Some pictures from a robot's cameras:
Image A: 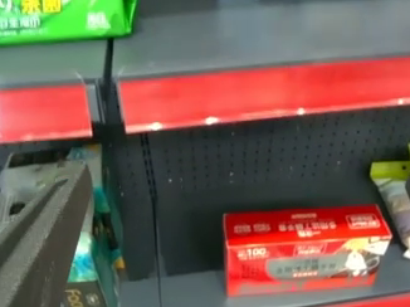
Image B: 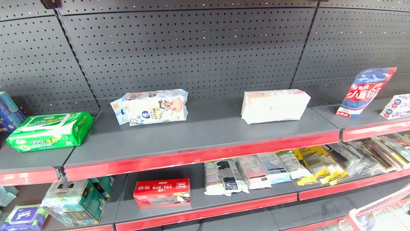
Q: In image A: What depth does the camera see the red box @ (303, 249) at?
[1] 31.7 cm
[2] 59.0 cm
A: [2]
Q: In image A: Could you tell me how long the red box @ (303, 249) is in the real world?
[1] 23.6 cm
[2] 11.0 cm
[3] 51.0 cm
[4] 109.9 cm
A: [1]
